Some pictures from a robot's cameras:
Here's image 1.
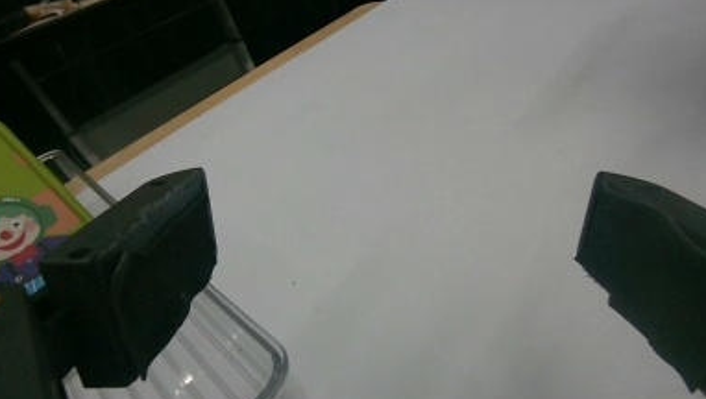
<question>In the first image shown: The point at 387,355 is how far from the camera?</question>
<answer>The point at 387,355 sits about 17.0 centimeters away.</answer>
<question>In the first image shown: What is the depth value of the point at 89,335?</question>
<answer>6.3 centimeters.</answer>
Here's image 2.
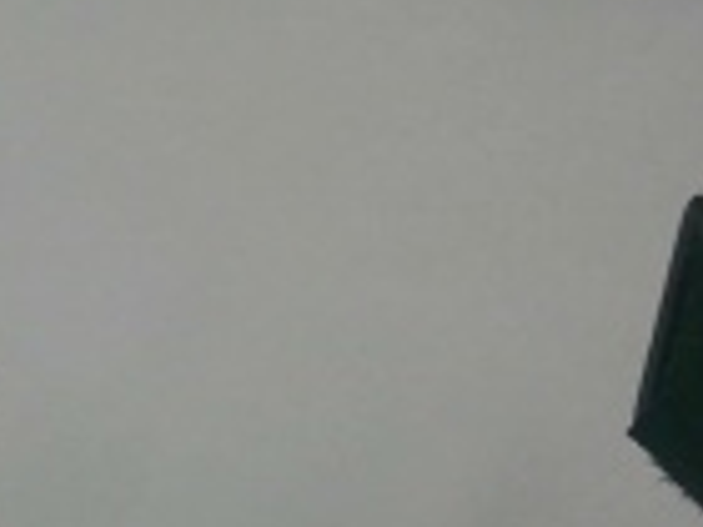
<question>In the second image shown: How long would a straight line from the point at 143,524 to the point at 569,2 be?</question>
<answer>approx 18.0 centimeters</answer>
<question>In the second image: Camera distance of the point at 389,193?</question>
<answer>It's roughly 23.9 centimeters from the lens.</answer>
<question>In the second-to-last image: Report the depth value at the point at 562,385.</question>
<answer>Maybe 14.2 centimeters.</answer>
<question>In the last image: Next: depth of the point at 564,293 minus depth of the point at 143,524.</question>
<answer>It's 4.0 centimeters deeper.</answer>
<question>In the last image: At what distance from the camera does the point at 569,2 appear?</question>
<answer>Depth: 29.3 centimeters.</answer>
